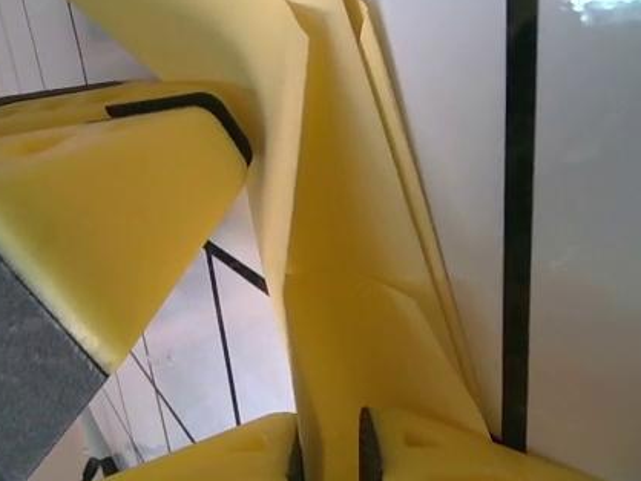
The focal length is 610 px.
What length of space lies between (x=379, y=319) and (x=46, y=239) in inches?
1.92

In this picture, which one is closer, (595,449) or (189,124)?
(595,449)

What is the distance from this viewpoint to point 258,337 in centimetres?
14.6

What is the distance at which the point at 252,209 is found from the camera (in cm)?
12.0

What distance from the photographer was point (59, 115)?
11.4 centimetres

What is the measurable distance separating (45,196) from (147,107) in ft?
0.107

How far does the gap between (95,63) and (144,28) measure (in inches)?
4.06

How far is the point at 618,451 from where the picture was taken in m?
0.064

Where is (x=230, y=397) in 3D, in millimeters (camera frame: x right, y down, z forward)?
(-26, 46, 180)

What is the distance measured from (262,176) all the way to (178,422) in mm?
175

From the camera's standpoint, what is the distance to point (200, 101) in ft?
0.349

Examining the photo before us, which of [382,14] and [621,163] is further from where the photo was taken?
[382,14]

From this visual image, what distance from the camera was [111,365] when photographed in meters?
0.091

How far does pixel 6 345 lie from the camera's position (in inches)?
3.55

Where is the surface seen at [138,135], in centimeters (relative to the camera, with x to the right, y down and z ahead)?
(-2.7, -1.6, 9.1)

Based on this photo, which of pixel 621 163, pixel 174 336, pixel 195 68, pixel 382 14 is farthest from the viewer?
pixel 174 336

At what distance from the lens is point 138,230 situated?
3.57 inches

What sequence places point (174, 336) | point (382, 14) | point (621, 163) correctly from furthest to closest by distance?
point (174, 336) > point (382, 14) > point (621, 163)

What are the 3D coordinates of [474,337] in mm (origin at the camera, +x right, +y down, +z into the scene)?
(20, 13, 79)

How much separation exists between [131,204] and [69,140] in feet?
0.047

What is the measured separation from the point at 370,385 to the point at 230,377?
88 millimetres

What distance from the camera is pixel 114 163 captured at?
3.48 inches

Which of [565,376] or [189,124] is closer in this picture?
[565,376]
